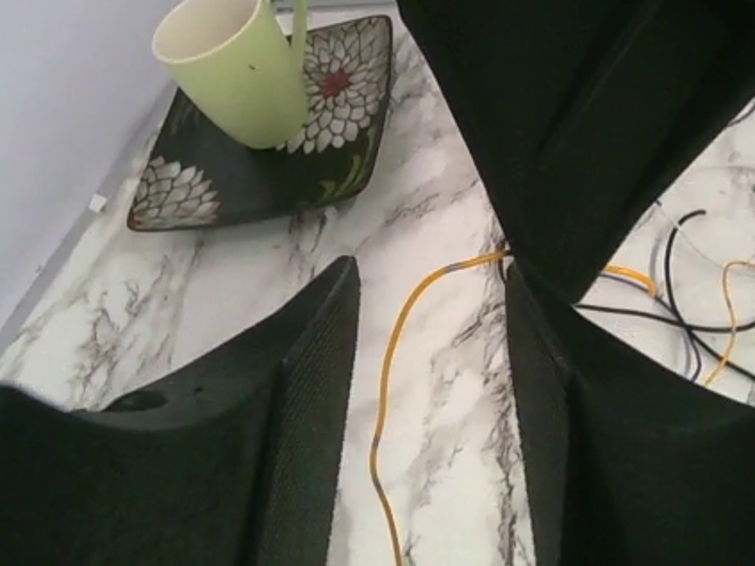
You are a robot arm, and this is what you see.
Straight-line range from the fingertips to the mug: 13.6 inches.
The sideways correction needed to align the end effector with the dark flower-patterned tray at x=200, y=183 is 6.9 inches left.
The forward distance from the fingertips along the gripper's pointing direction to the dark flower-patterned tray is 10.2 inches.
